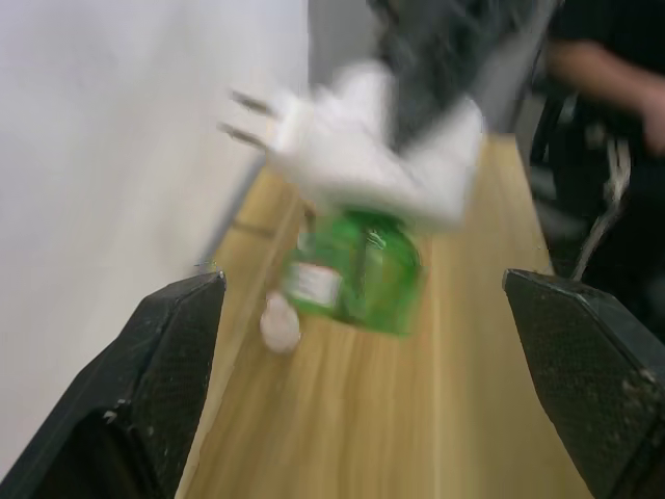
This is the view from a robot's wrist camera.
more distant of the spot at 591,56 / the spot at 620,374 ... spot at 591,56
nearer the camera, the spot at 200,248 or the spot at 184,331 ... spot at 184,331
depth reading for the spot at 452,428 (millimetres) ... 256
the spot at 352,379 depth from viewpoint (millimetres) ... 276
true distance the spot at 620,374 to the spot at 200,248 (millimetres) ... 328
distance between the spot at 238,311 and the spot at 352,379 (millimetres) ... 101
